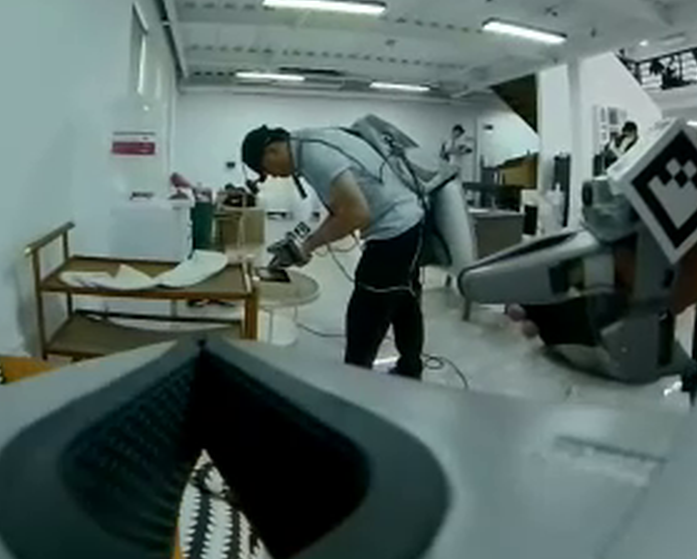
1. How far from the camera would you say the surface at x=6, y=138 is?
685 mm
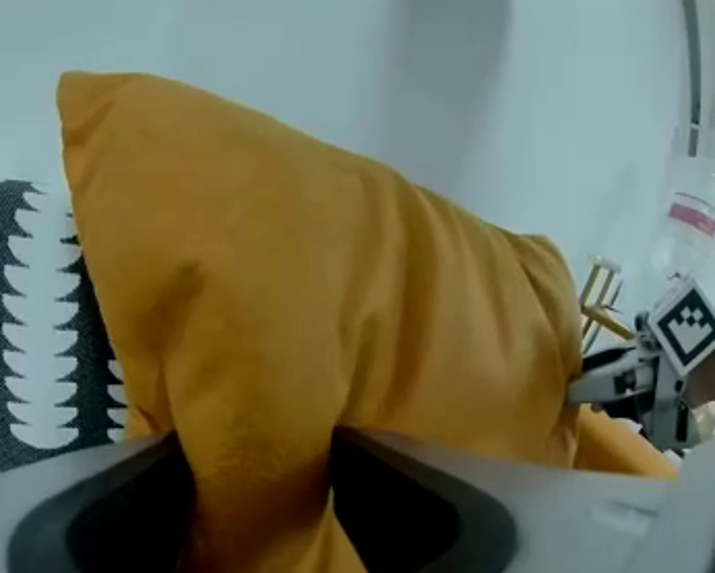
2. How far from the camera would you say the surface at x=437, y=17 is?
287 mm
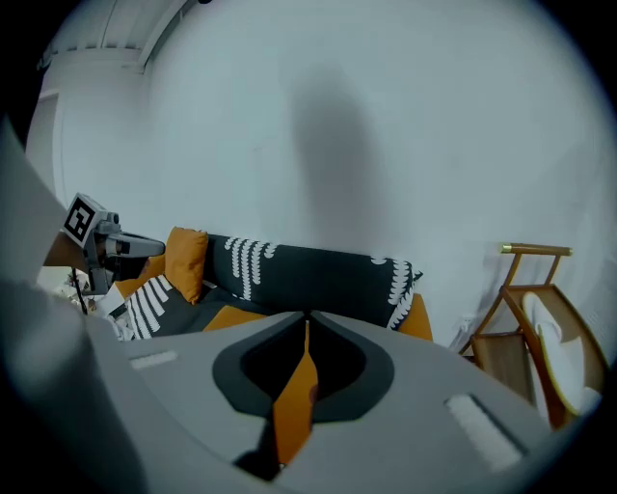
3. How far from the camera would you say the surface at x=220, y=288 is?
730 mm
